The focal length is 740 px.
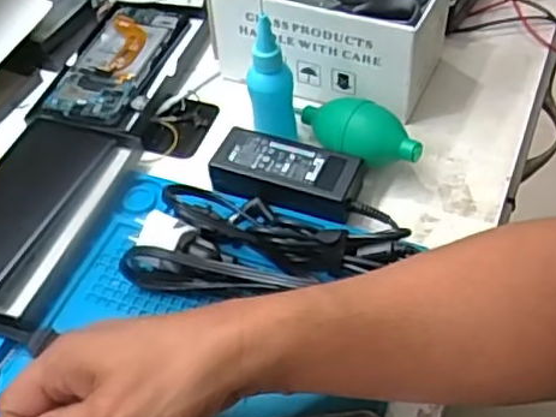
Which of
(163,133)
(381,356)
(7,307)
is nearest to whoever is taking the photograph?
(381,356)

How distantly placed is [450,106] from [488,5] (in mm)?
138

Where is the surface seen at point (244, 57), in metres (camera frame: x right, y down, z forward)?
(-0.029, -0.131, 0.632)

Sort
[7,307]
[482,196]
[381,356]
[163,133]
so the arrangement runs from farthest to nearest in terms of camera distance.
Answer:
[163,133] > [482,196] > [7,307] > [381,356]

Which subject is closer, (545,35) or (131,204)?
(131,204)

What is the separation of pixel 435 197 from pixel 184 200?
18.7 cm

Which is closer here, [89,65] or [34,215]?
[34,215]

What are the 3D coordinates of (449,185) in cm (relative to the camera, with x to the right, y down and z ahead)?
(13.1, -1.8, 55.9)

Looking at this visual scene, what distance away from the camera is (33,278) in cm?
51.6

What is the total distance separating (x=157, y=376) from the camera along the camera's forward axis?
363 millimetres

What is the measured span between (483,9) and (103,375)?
501mm

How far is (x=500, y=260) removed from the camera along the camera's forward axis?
1.333 ft

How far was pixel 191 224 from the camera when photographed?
512 mm

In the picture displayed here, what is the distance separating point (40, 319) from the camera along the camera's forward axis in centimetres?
49.8

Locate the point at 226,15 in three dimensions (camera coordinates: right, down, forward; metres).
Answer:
(-0.043, -0.161, 0.609)

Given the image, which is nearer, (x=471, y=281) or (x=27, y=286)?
(x=471, y=281)

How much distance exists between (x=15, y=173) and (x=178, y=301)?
17.3 centimetres

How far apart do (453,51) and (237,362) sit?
397 millimetres

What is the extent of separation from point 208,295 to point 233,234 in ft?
0.145

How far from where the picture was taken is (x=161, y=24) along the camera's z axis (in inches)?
27.38

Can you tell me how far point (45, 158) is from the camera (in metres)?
0.577

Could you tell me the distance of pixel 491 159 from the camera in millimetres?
574

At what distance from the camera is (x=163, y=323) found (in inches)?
14.89
